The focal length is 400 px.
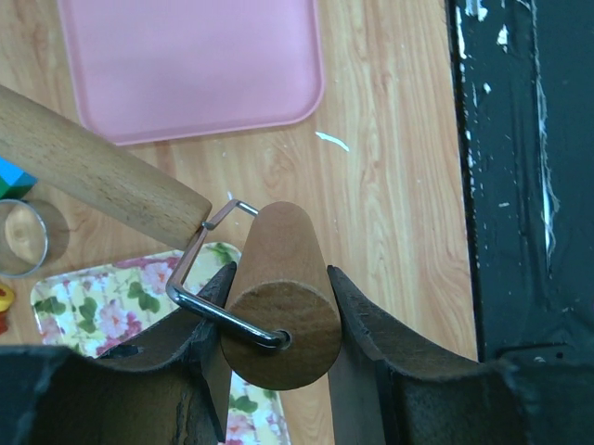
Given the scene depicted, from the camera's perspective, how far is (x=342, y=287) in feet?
0.38

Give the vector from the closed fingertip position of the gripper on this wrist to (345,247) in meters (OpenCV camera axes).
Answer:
(0.051, 0.005, 0.228)

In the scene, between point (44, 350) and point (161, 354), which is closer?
point (44, 350)

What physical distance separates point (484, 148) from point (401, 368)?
34.8cm

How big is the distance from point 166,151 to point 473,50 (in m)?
0.29

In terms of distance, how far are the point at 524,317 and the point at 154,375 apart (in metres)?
0.41

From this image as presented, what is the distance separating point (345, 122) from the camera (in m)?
0.36

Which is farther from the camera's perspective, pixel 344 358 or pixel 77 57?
pixel 77 57

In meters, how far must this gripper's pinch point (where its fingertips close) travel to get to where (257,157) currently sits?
0.23

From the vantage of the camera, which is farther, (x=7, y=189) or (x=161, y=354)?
(x=7, y=189)

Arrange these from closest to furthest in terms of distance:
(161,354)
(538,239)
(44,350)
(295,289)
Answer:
1. (44,350)
2. (161,354)
3. (295,289)
4. (538,239)

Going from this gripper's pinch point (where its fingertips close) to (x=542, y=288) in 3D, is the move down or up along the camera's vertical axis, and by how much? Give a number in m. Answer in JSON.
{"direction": "down", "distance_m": 0.043}

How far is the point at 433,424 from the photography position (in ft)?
0.17

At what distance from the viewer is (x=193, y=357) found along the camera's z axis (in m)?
0.07

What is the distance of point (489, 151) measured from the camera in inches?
14.25

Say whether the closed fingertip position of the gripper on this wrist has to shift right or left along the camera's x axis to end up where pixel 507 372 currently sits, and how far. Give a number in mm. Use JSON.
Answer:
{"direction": "right", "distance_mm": 24}

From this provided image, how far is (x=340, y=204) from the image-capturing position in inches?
14.63

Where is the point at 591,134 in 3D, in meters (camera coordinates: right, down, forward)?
(0.258, -0.077, 0.355)

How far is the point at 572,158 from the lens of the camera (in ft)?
1.18

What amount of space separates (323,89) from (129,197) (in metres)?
0.25

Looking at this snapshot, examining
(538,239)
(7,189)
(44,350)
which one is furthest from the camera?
(538,239)

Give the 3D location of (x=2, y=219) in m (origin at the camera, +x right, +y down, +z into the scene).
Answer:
(-0.282, -0.003, 0.373)

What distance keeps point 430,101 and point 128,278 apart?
1.064 feet

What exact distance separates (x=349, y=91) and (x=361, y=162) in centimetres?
6.4

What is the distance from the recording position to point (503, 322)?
38.2cm

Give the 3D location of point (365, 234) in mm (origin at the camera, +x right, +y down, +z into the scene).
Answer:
(63, 11, 375)

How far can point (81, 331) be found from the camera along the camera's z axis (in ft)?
1.28
